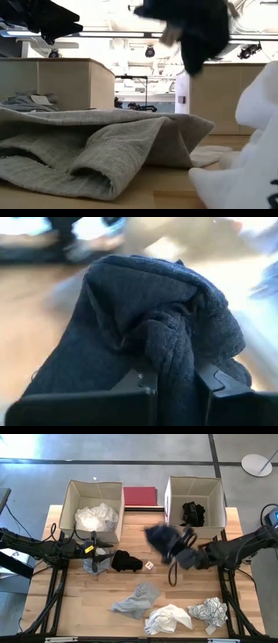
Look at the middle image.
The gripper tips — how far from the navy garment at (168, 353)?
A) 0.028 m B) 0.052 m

A

